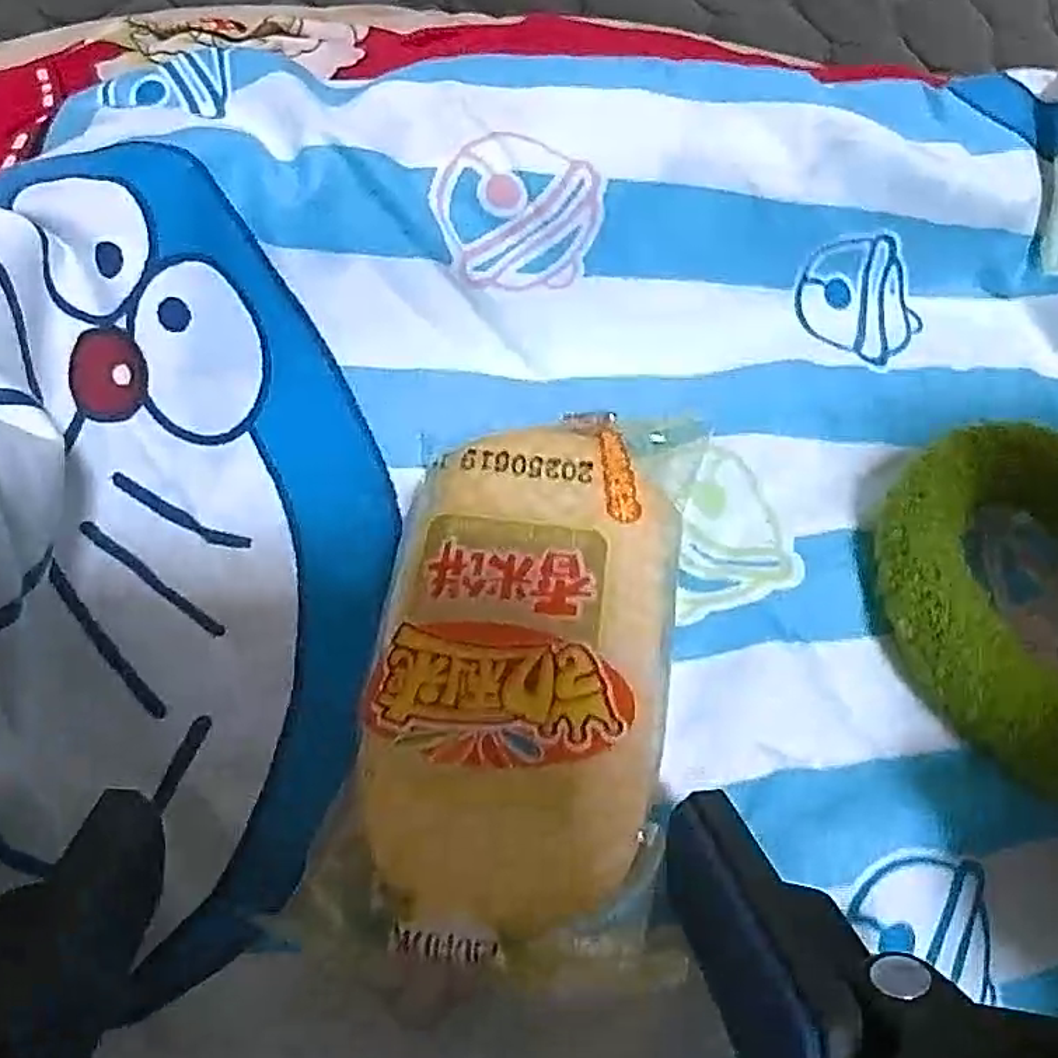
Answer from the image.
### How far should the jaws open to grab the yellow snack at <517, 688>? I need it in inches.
1.5 inches

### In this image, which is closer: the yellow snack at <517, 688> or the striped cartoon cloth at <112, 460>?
the yellow snack

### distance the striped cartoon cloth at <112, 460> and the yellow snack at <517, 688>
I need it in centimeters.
9.1 centimeters

